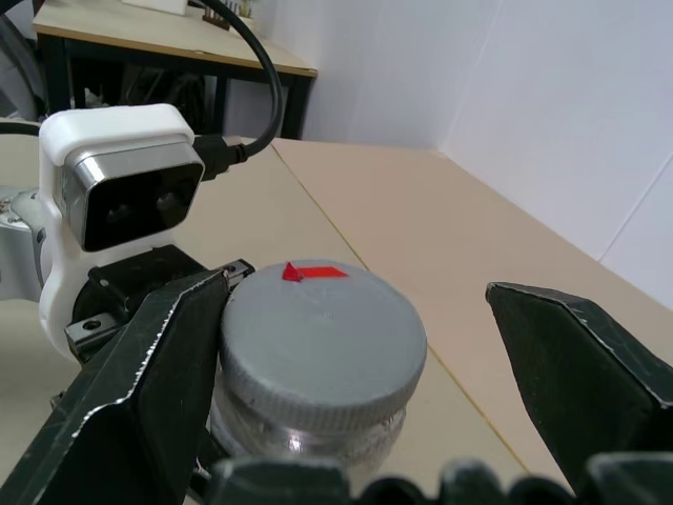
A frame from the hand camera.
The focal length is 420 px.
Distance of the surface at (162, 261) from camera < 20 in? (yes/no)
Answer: Yes
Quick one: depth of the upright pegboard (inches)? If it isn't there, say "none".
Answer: none
